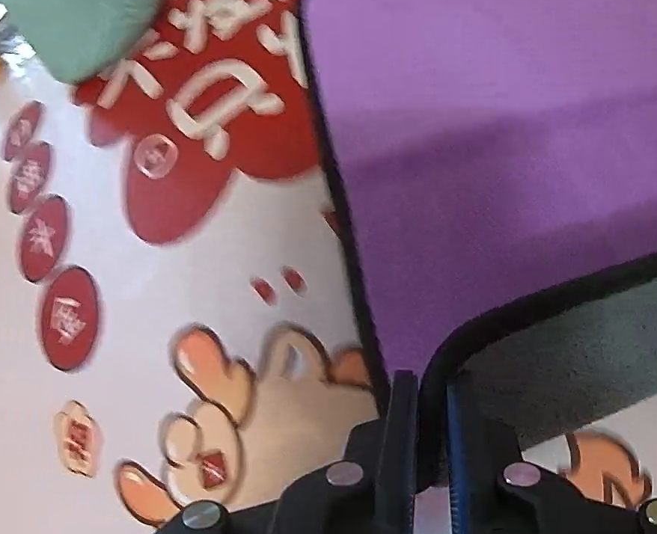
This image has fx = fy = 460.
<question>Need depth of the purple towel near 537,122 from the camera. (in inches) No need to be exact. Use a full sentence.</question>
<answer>Measured from the camera, the purple towel near 537,122 is 8 in away.</answer>
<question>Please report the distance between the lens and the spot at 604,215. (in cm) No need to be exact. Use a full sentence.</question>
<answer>The z-distance from the camera to the spot at 604,215 is 18 cm.</answer>
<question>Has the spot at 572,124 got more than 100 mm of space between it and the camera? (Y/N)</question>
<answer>Y</answer>
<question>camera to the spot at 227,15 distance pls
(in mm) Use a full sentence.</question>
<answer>The range from the camera to the spot at 227,15 is 297 mm.</answer>
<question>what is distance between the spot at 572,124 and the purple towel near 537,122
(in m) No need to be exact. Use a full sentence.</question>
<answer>distance from the spot at 572,124 to the purple towel near 537,122 is roughly 0.02 m</answer>
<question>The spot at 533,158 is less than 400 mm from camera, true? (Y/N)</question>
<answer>Y</answer>
